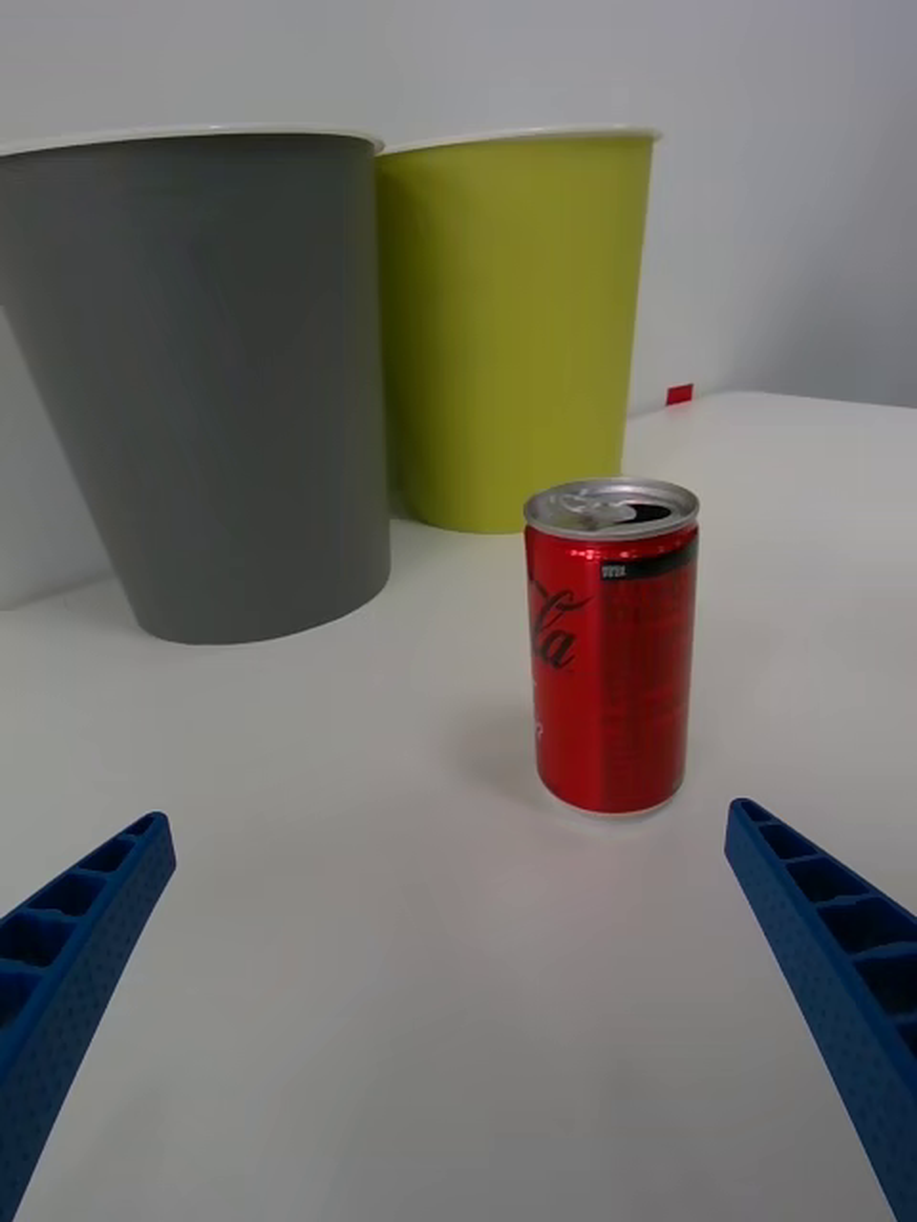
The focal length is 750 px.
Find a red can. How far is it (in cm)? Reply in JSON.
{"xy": [610, 587], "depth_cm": 21.1}
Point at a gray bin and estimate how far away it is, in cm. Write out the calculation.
Position in the image: (211, 358)
Edge pixels: (183, 133), (203, 643)
Size in the image = sqrt((203 - 183)^2 + (643 - 133)^2) = 510 px
Actual size: about 23.3 cm
Depth = focal length * actual size / size in the image = 750 * 23.3 / 510 = 34.3 cm
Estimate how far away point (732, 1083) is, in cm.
16.9
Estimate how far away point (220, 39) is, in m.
0.449
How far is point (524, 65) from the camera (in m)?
0.570
